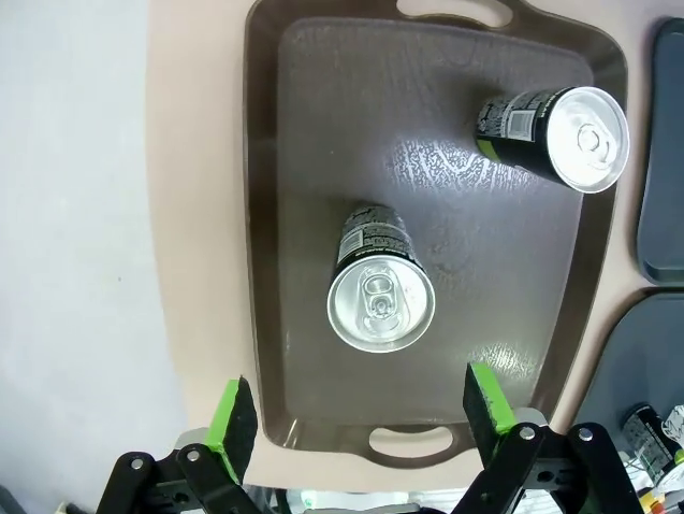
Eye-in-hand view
Distance from camera to point (666, 352) minus distance to point (291, 119): what is it?

Around 67 mm.

depth of point (520, 101)

Around 191 mm.

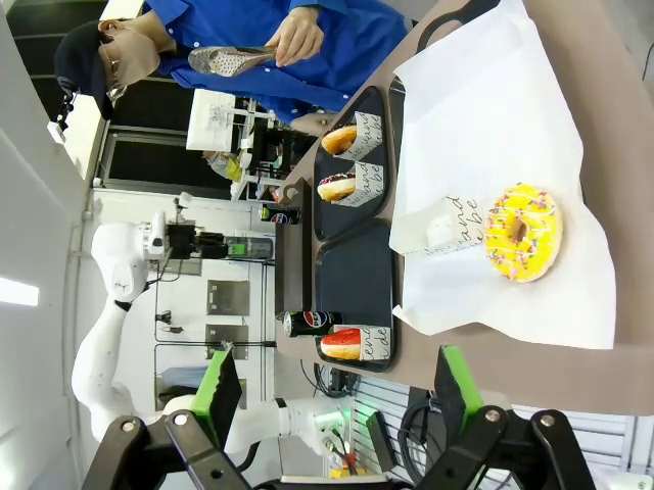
Distance from camera to point (75, 406) minus distance to point (579, 414): what is it?

Around 2861 mm.

depth of point (135, 332)

Around 3736 mm.

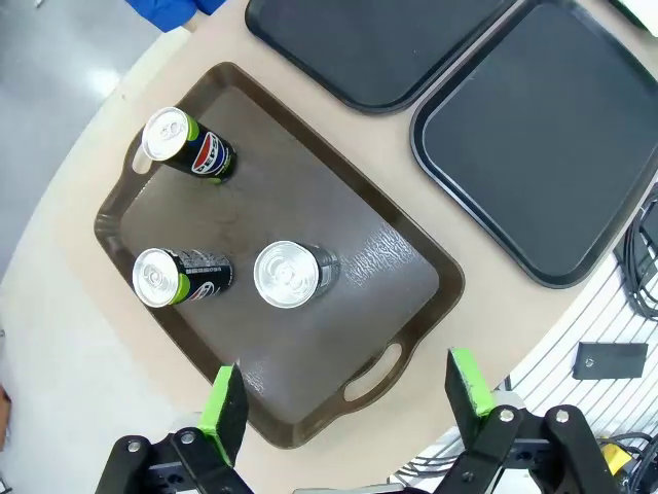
depth of point (484, 44)

Around 367 mm.

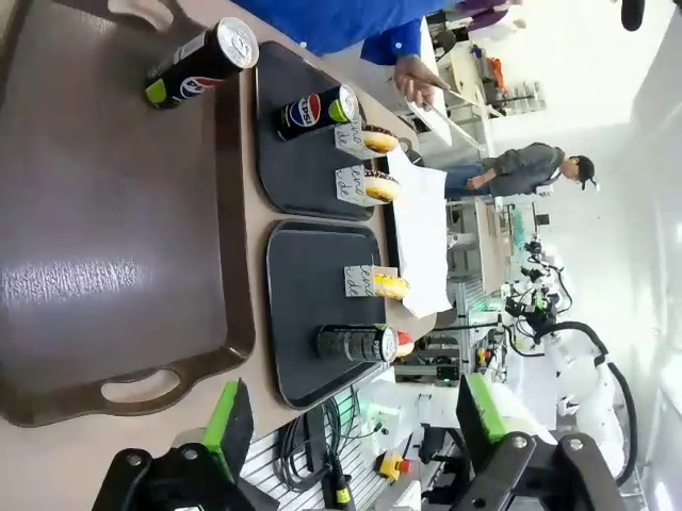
depth of point (215, 65)

Around 289 mm.

